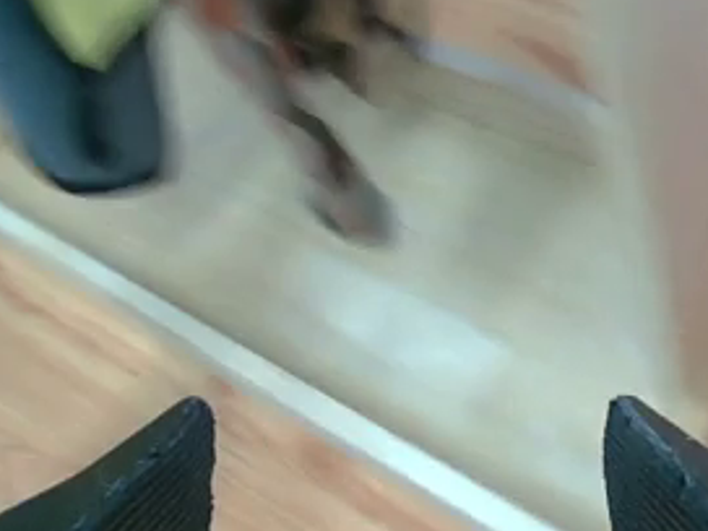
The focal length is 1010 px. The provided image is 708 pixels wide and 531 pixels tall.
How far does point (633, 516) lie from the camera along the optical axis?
0.130 m

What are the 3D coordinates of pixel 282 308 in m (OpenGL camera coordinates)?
(-0.042, -0.026, -0.614)

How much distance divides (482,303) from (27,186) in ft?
1.160

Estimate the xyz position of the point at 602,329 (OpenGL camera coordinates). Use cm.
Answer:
(13.6, -3.5, -54.4)

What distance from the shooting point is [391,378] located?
56.8cm

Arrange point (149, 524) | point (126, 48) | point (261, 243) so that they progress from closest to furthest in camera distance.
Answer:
point (149, 524)
point (126, 48)
point (261, 243)

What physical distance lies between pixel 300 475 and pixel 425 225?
0.167m

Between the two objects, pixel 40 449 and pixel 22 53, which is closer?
pixel 22 53

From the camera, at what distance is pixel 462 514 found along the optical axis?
47.6 cm

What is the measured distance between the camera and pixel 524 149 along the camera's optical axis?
0.619 metres

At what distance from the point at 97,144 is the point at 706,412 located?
0.349 m

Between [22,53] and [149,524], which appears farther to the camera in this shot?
[22,53]

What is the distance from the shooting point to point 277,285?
624 millimetres

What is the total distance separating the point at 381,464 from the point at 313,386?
9.5 cm

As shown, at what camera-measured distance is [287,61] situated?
17.19 inches

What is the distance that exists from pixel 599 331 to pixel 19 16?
1.106 feet

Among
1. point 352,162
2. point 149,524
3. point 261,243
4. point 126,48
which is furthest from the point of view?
point 261,243

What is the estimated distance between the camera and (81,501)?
0.337 ft

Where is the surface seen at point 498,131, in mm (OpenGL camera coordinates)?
(91, 84, -631)

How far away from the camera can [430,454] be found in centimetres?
53.8

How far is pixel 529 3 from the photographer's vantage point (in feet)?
2.246

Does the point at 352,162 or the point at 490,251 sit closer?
the point at 352,162
